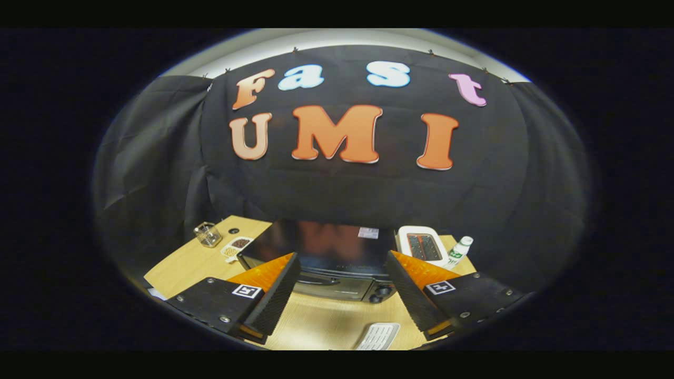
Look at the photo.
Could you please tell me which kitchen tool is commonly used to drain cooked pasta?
A colander.
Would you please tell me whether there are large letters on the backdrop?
Yes, there are.
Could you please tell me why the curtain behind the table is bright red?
The curtain is actually black, not bright red.
How much distance separates the camera from point (424, 173)?
57.9 centimetres
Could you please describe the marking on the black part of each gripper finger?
A black-and-white square marker.
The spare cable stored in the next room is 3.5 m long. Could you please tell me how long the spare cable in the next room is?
The spare cable is 3.5 m long.
How much more distant from the viewpoint is point (267, 237) than the desk @ (316, 321)?
10.6 centimetres
